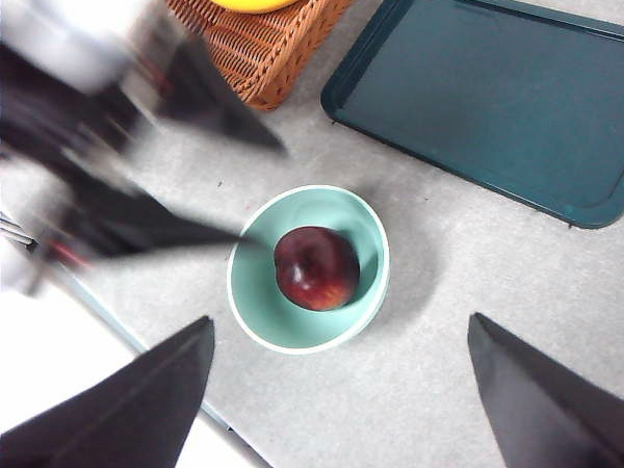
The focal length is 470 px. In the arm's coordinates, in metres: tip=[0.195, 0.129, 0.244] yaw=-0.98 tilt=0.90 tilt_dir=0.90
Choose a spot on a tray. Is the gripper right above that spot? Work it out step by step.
Tray: pixel (511, 93)
Spot straight below the gripper: (460, 406)
Error right in the picture ≈ 0.067 m
Error up in the picture ≈ 0.232 m
Picture right, in the arm's axes = (cos(yaw), sin(yaw)) = (cos(-0.98), sin(-0.98)) = (0.557, -0.830)
Picture up, in the arm's axes = (-sin(yaw), cos(yaw)) = (0.830, 0.557)
Move = error right · picture right + error up · picture up = 0.067 · (0.557, -0.830) + 0.232 · (0.830, 0.557) = (0.230, 0.074) m
Target = tip + move = (0.195, 0.129) + (0.230, 0.074) = (0.425, 0.203) m
Length of the move = √(0.230² + 0.074²) = 0.242 m
Lined up (within 0.02 m)? 0.242 ≥ 0.02, so no
